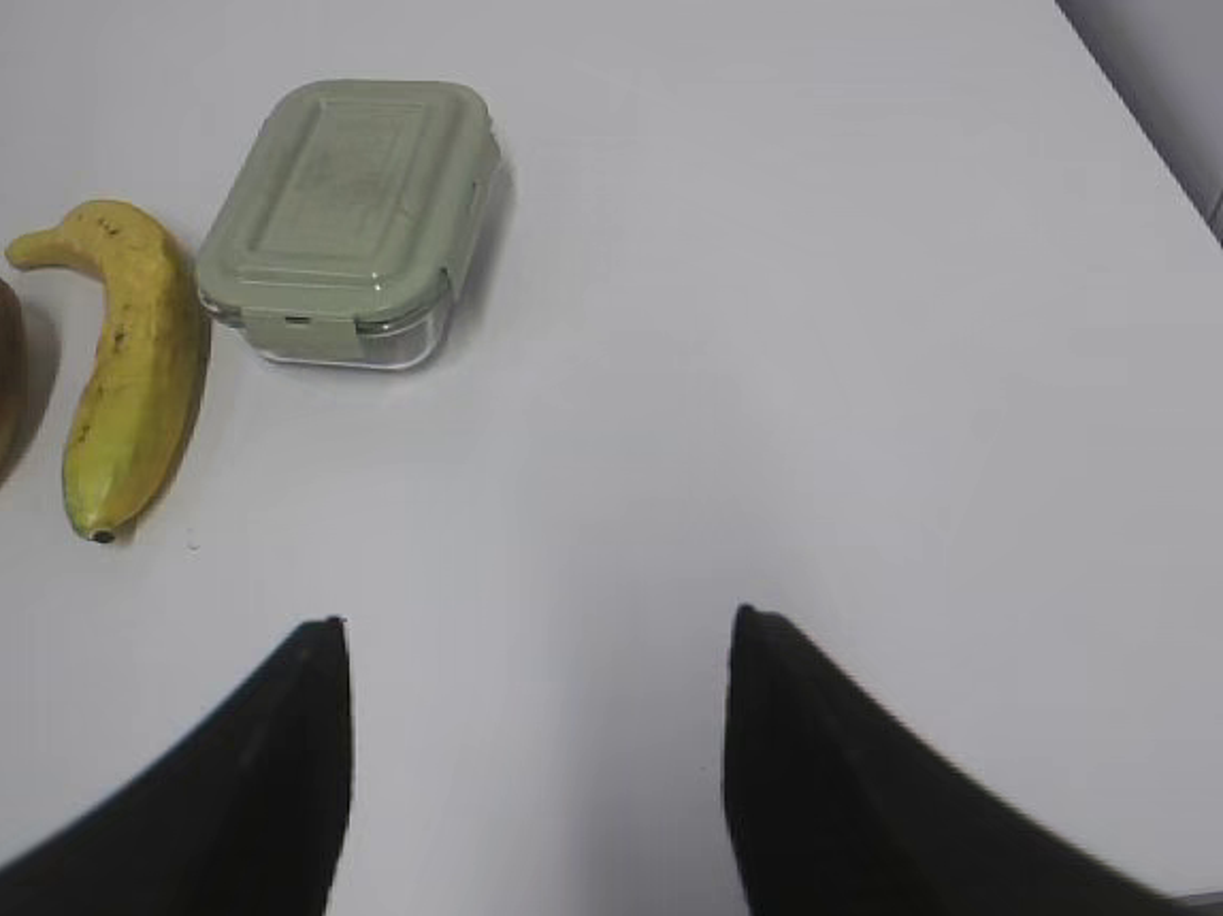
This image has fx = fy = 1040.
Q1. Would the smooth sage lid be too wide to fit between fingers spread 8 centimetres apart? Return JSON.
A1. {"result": true}

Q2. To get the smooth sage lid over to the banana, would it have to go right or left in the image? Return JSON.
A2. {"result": "left"}

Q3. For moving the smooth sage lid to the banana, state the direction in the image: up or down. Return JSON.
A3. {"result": "down"}

